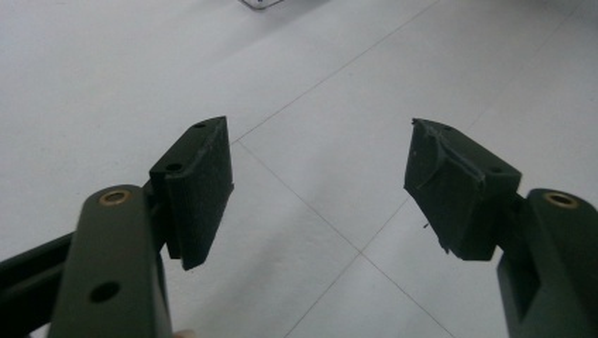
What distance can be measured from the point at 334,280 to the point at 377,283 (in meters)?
0.019

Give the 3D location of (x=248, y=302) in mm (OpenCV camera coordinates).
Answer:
(-22, 58, 133)

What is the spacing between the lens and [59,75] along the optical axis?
0.658ft

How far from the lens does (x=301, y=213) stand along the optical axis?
6.18 inches

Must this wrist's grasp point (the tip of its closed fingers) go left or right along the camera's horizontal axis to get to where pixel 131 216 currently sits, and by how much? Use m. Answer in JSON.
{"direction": "left", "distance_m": 0.043}

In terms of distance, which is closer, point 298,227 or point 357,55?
point 298,227

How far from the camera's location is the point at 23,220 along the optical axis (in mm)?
147

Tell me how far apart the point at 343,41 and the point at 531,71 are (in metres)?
0.141

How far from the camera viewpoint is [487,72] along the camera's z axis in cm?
22.3

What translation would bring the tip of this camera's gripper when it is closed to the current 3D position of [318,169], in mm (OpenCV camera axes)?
(6, 5, 64)

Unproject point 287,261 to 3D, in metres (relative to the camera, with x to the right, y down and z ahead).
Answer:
(-0.006, 0.043, 0.144)

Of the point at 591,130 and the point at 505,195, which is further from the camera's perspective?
the point at 591,130

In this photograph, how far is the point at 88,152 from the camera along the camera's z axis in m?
0.170

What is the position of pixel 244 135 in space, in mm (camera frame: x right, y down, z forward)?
(-32, -20, 182)

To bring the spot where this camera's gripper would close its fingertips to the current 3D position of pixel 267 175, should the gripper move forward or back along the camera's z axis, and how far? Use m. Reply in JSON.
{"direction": "forward", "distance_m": 0.060}

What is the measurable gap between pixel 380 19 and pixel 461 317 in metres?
0.224

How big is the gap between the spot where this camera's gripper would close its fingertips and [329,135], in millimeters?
79

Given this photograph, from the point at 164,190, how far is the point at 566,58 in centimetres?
30.4

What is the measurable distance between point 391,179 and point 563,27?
0.769 feet

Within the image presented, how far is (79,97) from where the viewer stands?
19.1 centimetres

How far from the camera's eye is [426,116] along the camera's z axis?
0.197 metres

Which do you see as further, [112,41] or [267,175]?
[112,41]

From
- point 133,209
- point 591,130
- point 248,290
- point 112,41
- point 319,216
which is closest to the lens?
point 133,209

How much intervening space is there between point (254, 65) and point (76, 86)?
0.378ft

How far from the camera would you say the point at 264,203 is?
15.9 cm

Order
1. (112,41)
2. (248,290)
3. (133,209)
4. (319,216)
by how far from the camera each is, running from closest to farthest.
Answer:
(133,209), (248,290), (319,216), (112,41)

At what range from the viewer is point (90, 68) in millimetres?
206
